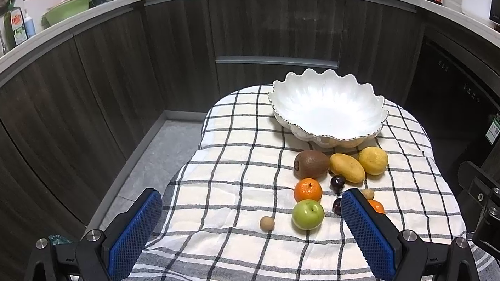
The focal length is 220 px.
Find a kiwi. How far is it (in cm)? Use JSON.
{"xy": [311, 164], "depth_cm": 36.3}
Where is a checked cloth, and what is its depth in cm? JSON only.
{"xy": [211, 279], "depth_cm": 24.8}
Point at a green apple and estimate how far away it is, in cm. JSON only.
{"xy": [307, 214], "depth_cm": 28.7}
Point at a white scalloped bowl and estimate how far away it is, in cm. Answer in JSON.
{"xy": [329, 110], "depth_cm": 54.6}
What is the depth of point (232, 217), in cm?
33.3
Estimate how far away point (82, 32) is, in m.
0.583
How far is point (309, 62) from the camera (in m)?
0.951
